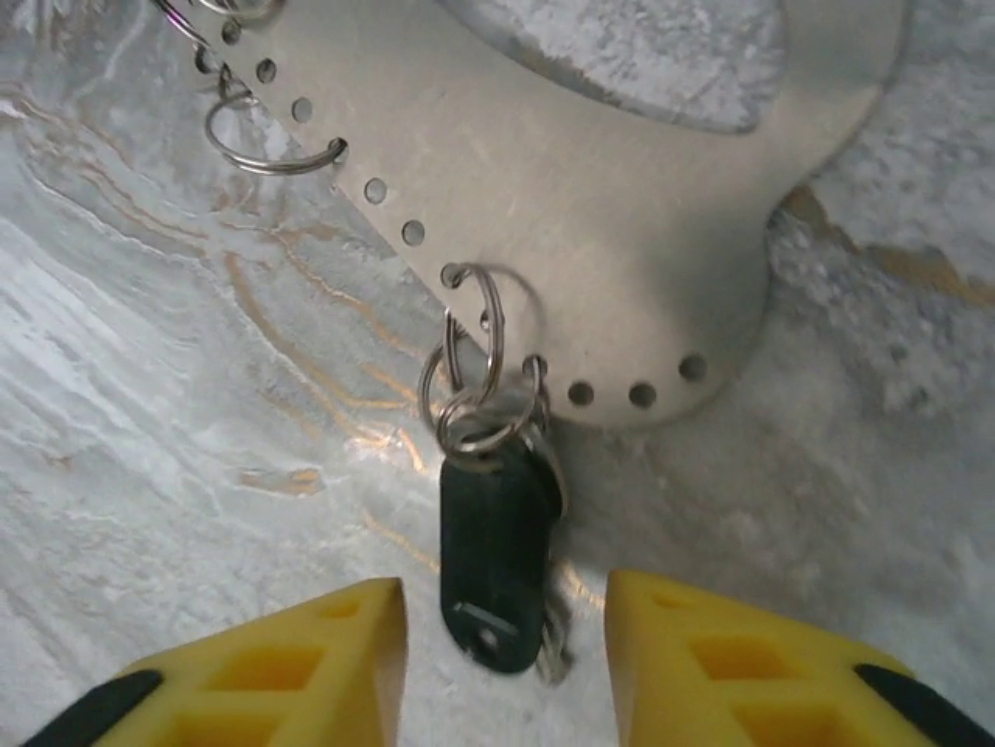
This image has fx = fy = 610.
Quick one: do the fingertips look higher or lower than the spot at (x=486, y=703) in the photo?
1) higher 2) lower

1

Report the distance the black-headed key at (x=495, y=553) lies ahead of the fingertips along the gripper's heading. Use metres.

0.012m.

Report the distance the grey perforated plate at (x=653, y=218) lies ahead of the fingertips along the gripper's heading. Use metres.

0.024m.

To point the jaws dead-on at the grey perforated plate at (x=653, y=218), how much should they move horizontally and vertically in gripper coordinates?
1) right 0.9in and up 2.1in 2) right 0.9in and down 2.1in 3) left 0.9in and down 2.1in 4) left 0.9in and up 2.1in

1

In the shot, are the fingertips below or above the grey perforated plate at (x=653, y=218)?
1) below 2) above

1

